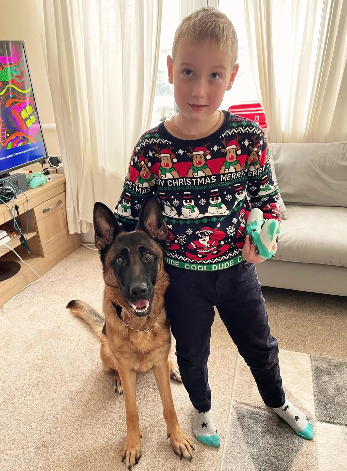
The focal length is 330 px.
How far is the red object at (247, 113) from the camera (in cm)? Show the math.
Endpoints: (228, 107), (266, 127)
Real size ≈ 37.1 cm
Apparent size = √((266 - 228)² + (127 - 107)²) = 43 px
Distance from the camera = focal length · real size / apparent size = 330 · 37.1 / 43 = 284.7 cm
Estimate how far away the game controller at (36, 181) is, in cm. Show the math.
Endpoints: (26, 180), (47, 180)
Real size ≈ 16.4 cm
Apparent size = 47 - 26 = 21 px
Distance from the camera = focal length · real size / apparent size = 330 · 16.4 / 21 = 257.7 cm
